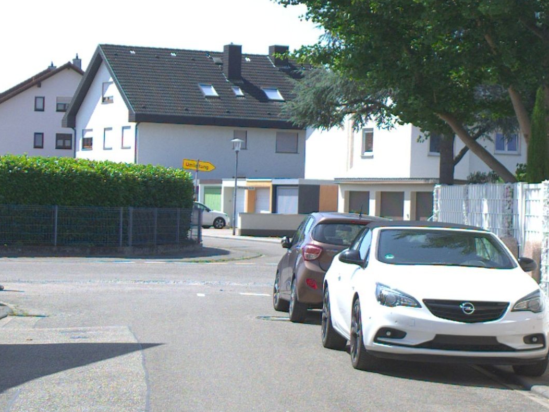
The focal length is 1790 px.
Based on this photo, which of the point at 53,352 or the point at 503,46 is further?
the point at 503,46

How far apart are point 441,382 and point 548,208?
7248mm

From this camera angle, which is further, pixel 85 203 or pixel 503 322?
pixel 85 203

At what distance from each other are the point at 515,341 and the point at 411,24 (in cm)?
1304

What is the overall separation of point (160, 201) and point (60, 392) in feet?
117

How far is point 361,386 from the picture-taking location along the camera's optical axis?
608 inches

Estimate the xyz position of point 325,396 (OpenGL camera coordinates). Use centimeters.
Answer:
(41, -153, -1439)

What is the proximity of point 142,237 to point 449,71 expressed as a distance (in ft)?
72.8

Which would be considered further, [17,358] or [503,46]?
[503,46]

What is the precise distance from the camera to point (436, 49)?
98.7 feet

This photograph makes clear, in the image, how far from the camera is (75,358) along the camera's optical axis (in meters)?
17.6

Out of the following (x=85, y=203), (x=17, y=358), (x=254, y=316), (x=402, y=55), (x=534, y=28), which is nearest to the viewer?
(x=17, y=358)

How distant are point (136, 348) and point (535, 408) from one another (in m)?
5.24

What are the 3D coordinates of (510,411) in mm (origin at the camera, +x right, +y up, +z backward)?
(1877, -1627, -14289)

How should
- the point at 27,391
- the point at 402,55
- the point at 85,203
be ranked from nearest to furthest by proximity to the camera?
the point at 27,391 < the point at 402,55 < the point at 85,203

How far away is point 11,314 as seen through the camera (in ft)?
79.8

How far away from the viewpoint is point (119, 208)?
47.8 metres

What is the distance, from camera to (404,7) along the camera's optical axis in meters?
27.0

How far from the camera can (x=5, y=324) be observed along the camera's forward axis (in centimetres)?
2241

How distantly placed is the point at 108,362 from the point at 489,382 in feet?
11.8

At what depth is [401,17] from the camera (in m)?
27.7

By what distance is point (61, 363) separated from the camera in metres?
17.1

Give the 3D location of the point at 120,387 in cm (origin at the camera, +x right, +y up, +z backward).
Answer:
(-126, -147, -1455)
